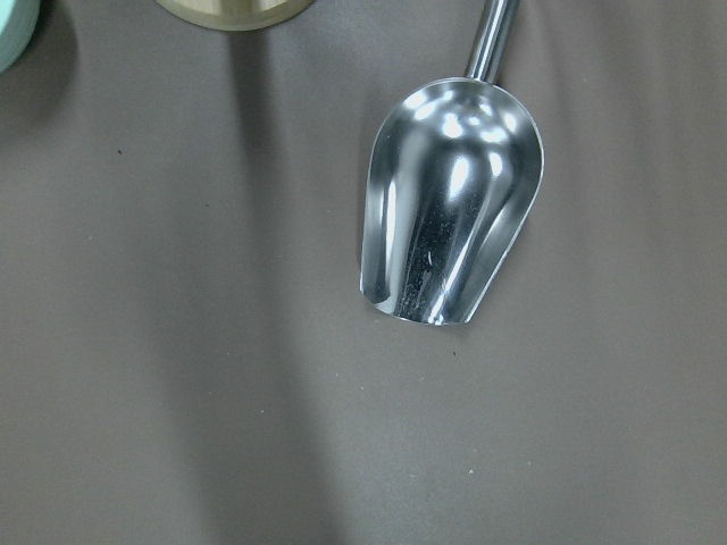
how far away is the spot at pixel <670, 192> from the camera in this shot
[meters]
I'd estimate 0.337 meters.
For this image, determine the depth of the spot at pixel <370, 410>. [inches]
Estimated at 13.6 inches.
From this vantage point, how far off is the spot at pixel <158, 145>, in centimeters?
The spot at pixel <158, 145> sits about 33.6 centimeters away.
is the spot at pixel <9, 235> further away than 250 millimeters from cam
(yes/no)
Yes
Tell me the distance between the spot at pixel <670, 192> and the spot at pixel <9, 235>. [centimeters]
42.7 centimeters
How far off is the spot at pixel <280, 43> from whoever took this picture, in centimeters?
Around 33.2 centimeters.
